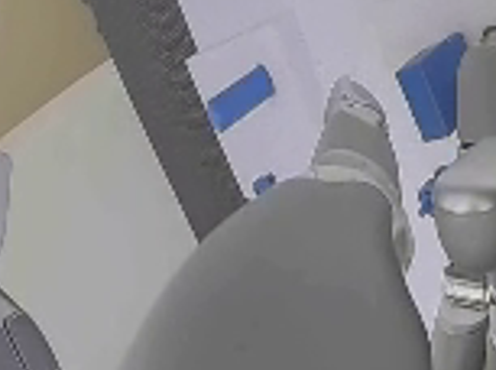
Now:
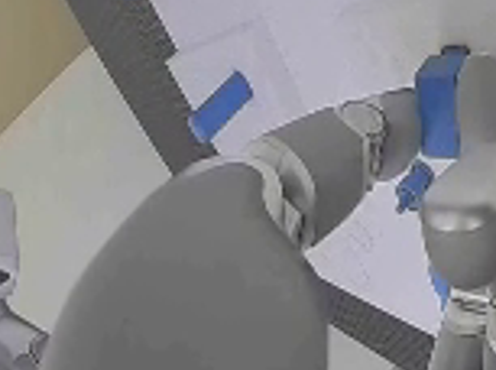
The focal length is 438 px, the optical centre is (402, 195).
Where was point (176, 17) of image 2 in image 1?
[201, 15]
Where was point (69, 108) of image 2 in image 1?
[78, 116]
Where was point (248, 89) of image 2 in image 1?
[269, 83]
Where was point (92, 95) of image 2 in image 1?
[103, 105]
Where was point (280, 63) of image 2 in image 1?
[306, 54]
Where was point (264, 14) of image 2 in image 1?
[296, 3]
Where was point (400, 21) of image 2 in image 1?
[442, 2]
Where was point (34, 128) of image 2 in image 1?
[40, 131]
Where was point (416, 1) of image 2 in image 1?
out of view
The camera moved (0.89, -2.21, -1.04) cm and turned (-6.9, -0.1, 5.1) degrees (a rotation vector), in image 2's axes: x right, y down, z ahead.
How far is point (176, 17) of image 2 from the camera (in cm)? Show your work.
Same point in image 1: (201, 15)
Lens distortion: too large to triangulate
Estimated depth ≈ 27.3 cm
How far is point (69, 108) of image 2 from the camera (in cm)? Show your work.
Same point in image 1: (78, 116)
Lens distortion: too large to triangulate
Estimated depth ≈ 115.7 cm
